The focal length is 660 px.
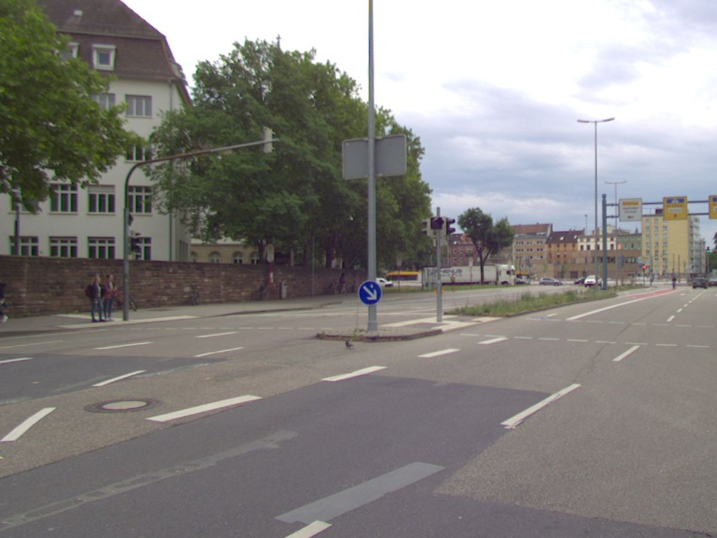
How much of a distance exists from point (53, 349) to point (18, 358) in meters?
1.32

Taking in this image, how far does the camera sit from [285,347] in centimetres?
1276

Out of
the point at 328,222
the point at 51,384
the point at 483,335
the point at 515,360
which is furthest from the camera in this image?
the point at 328,222

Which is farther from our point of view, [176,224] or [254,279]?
[176,224]

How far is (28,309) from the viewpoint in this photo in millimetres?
27319

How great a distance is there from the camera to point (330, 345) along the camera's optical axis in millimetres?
13188

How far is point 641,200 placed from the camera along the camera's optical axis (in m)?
48.1

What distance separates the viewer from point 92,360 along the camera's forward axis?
11.8 m

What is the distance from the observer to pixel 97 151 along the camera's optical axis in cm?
2401

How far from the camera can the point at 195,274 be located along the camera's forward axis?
37.1m

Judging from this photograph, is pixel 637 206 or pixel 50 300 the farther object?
pixel 637 206

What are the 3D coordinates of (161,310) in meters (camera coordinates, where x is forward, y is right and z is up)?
(30.36, -8.48, -1.76)

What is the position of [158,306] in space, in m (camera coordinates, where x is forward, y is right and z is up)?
(32.86, -9.28, -1.72)

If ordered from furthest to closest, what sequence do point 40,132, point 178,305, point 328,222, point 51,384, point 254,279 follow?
point 328,222
point 254,279
point 178,305
point 40,132
point 51,384

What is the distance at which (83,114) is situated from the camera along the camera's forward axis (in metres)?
24.6

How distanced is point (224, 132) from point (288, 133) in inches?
154

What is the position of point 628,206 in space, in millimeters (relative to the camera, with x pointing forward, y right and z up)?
(48466, 20762, 4655)

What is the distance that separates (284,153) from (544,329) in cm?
3109

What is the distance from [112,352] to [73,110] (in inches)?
553

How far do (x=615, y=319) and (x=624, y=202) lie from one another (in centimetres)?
3112

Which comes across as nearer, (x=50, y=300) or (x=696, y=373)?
(x=696, y=373)

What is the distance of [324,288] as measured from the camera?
182ft

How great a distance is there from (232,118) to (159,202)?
9.15m
